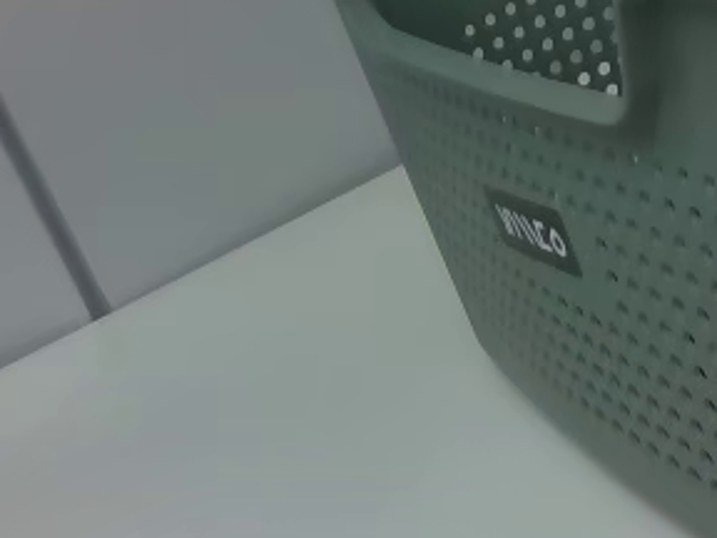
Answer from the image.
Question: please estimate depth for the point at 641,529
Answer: 49.0 centimeters.

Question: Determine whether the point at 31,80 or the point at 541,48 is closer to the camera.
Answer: The point at 541,48.

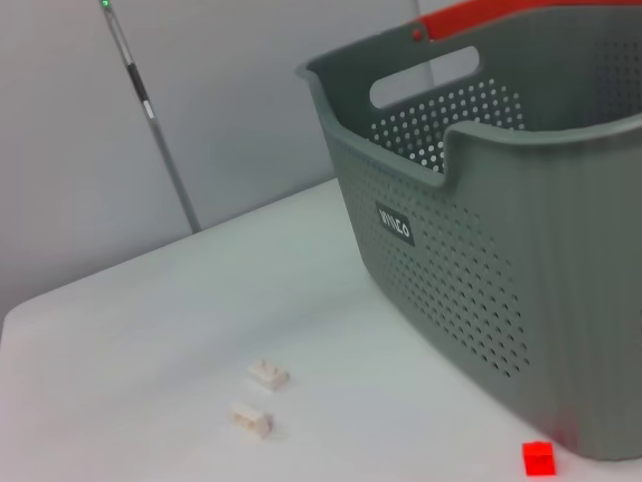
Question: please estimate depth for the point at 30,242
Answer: 81.2 centimeters.

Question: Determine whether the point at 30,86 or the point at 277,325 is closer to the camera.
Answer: The point at 277,325.

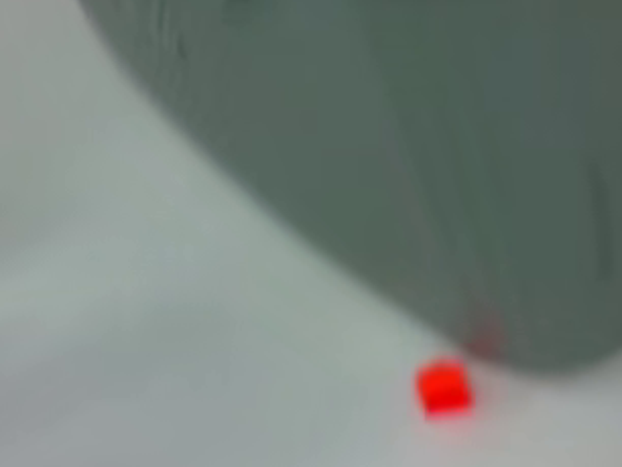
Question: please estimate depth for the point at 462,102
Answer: 30.8 centimeters.

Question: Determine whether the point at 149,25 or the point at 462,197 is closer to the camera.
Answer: The point at 462,197.

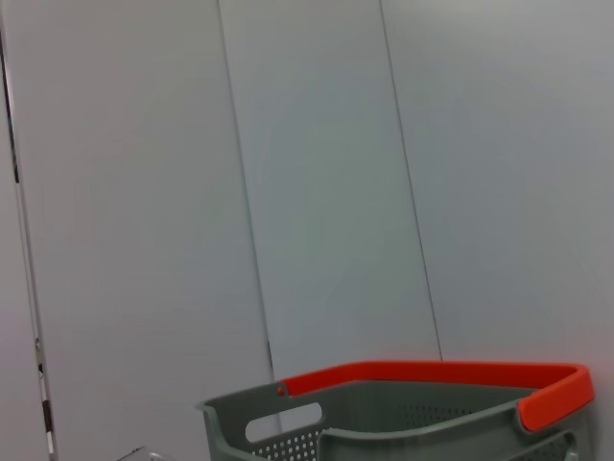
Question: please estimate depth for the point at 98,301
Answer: 87.0 centimeters.

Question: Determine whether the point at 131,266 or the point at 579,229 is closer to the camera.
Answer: The point at 579,229.

